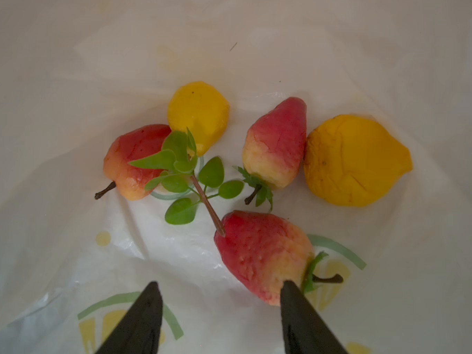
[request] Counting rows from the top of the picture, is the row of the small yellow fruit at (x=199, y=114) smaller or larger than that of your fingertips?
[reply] The row number is smaller for the small yellow fruit at (x=199, y=114).
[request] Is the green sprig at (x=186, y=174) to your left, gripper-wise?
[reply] Yes.
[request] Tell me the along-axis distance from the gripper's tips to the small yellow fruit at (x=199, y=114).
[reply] Looks like 14.1 cm.
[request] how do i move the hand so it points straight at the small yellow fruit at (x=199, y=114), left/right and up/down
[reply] Just 1.6 cm to the left and 2.9 cm up.
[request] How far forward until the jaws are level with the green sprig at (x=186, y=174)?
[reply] Close to 10.8 cm.
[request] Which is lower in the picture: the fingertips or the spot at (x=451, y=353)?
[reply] The spot at (x=451, y=353) is lower in the picture.
